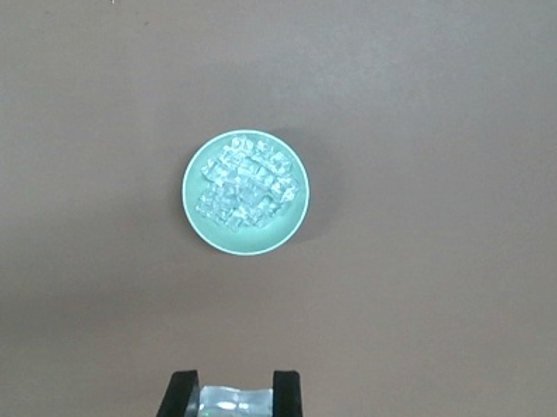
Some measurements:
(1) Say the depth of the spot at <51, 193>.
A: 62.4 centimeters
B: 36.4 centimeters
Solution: A
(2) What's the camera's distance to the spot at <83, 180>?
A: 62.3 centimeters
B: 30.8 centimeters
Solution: A
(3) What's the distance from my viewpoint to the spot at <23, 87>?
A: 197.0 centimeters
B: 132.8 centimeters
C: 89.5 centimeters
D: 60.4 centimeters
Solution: D
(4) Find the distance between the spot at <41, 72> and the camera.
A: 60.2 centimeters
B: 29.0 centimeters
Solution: A
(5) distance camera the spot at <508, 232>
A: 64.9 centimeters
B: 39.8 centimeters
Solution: A
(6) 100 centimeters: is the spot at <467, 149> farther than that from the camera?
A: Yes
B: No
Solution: B
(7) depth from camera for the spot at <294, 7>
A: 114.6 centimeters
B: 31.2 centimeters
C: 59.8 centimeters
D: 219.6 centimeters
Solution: C
